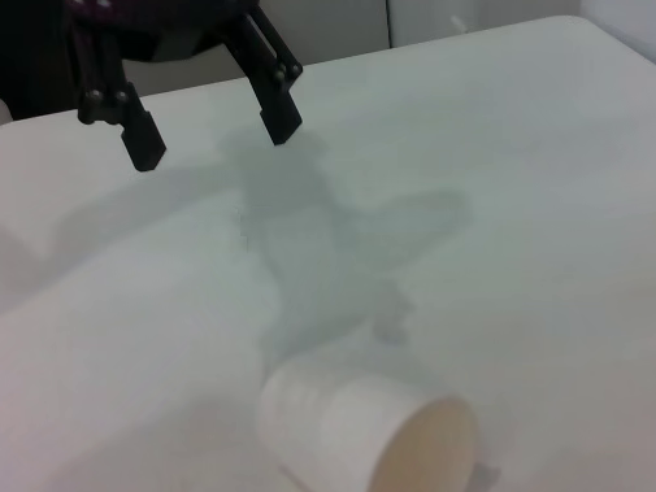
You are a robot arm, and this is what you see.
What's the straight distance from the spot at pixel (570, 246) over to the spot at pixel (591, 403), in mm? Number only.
137
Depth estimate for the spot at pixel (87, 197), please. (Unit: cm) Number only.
62.3
